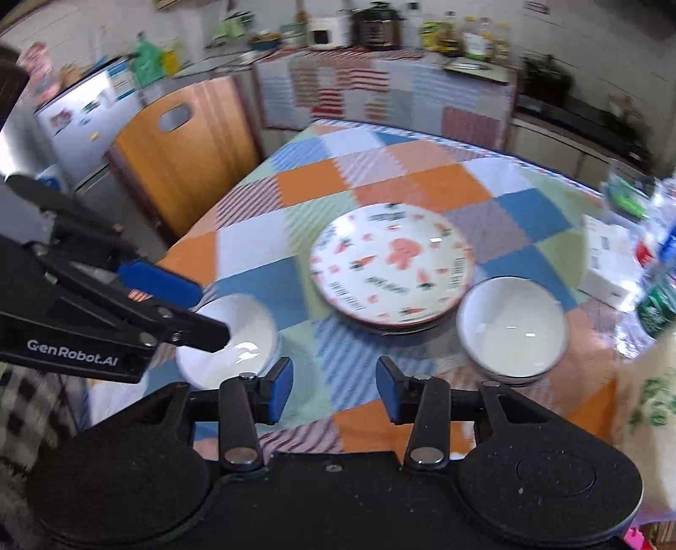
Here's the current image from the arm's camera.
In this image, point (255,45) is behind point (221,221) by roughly 92.1cm.
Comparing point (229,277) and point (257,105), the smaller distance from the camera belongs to point (229,277).
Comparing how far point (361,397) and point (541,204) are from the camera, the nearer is point (361,397).
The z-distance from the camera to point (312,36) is 125.5cm.
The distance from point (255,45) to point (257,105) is 44.6cm.
